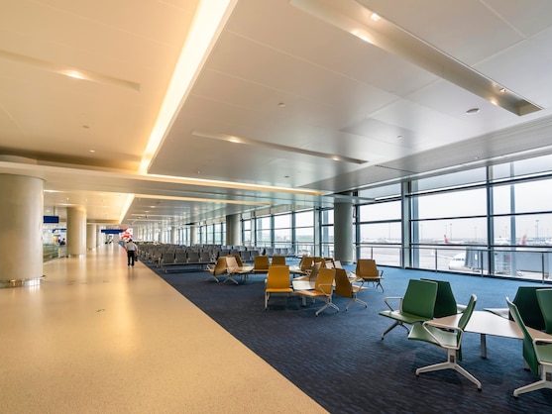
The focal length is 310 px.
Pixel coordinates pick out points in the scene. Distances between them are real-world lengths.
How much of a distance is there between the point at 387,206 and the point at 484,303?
875 centimetres

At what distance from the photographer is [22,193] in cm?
956

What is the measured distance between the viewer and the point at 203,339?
15.2 feet

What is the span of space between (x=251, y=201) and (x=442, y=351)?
525 inches

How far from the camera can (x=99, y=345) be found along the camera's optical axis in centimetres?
441

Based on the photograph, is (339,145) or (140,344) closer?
(140,344)

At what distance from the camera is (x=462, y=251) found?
11849 mm

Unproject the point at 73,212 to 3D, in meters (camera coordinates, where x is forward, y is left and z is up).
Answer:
(21.84, 14.07, -0.38)

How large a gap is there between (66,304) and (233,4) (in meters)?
7.20

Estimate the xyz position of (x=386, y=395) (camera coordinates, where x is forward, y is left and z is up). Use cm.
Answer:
(298, -110, -186)

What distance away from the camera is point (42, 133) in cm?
735

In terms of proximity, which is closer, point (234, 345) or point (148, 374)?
point (148, 374)

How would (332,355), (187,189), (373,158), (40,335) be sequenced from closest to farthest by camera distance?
(332,355), (40,335), (373,158), (187,189)

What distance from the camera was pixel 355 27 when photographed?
3164mm

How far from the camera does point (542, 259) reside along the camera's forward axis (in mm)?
9630

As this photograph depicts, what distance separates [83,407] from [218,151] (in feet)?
19.0

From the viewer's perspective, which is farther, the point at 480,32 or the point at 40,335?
the point at 40,335

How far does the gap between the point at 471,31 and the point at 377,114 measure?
86.5 inches

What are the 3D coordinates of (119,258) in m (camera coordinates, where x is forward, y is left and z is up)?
(21.28, 10.67, -3.48)

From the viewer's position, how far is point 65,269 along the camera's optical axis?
13.8 meters

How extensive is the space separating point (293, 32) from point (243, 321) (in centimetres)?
469

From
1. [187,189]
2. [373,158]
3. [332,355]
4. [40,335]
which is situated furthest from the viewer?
[187,189]

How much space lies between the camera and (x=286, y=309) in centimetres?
656
